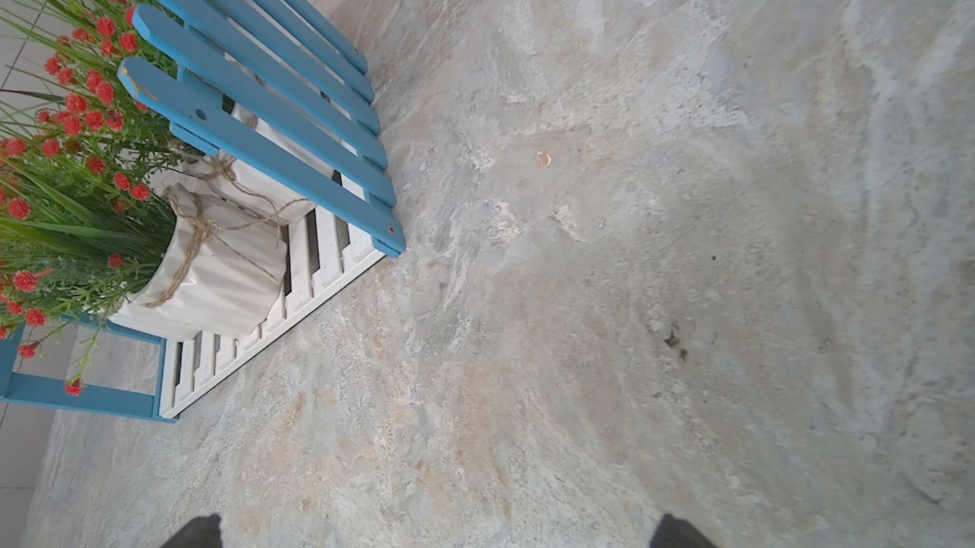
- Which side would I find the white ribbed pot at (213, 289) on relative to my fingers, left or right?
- left
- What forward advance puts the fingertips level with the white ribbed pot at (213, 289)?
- about 22.0 cm
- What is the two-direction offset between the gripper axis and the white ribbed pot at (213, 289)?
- 15.7 cm left and 6.7 cm down
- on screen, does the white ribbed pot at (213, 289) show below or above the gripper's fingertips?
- above
